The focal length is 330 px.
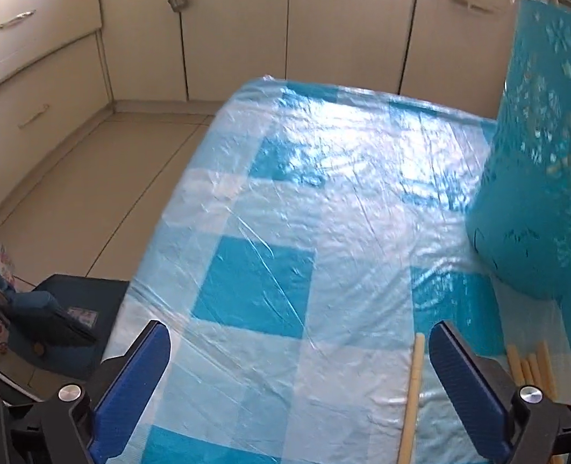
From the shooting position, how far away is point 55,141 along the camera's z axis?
92.6 cm

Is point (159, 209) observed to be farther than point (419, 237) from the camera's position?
Yes

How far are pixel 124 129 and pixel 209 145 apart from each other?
1087mm

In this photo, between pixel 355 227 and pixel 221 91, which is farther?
pixel 221 91

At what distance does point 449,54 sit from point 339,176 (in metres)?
0.866

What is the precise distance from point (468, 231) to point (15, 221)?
1143mm

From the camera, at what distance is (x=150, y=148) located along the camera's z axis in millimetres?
1031

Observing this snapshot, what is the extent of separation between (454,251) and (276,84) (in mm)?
249

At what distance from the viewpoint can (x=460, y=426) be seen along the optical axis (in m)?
0.114

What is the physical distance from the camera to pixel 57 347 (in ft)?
1.448

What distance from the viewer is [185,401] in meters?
0.122

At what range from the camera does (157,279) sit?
16.6 centimetres

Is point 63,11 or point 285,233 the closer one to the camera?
point 285,233

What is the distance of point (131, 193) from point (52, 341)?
0.541 metres

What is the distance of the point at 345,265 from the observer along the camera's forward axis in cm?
17.9

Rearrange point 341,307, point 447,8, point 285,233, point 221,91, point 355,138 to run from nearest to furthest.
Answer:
1. point 341,307
2. point 285,233
3. point 355,138
4. point 447,8
5. point 221,91

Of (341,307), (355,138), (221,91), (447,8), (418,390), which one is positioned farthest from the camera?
(221,91)

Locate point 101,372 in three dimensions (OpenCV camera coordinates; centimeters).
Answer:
(-5.2, 4.0, 7.7)

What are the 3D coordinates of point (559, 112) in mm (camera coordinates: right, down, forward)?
(121, -53, 101)

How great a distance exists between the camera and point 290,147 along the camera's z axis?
257 millimetres

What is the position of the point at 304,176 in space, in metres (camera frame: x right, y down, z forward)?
(0.013, -0.040, 0.231)

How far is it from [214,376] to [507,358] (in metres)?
0.147

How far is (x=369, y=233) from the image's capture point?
7.73 inches
